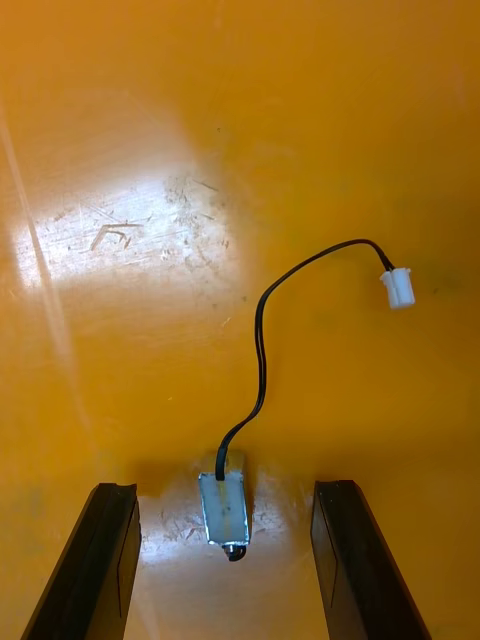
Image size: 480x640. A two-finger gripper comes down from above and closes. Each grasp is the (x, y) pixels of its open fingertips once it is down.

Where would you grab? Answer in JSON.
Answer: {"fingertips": [[167, 491], [293, 491]]}

